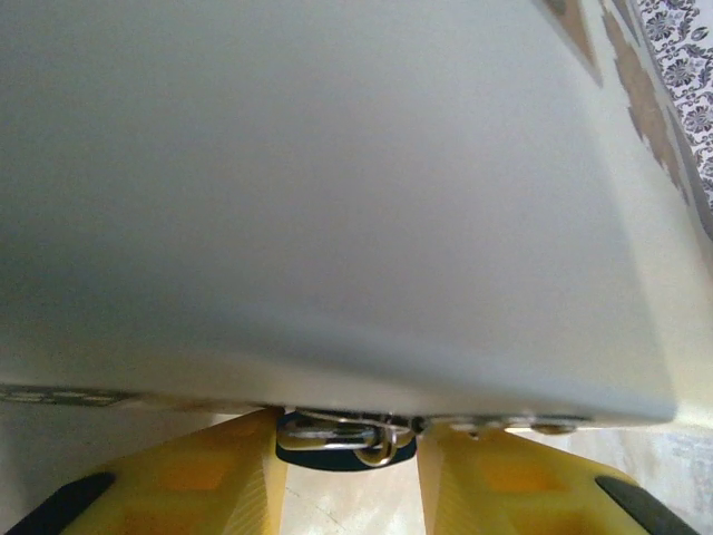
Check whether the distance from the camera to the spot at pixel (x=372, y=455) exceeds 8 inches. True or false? False
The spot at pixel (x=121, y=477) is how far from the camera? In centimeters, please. 6.3 centimeters
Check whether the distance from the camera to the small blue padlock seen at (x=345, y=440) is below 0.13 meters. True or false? True
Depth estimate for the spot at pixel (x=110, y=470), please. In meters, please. 0.065 meters
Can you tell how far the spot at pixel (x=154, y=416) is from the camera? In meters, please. 0.090 meters
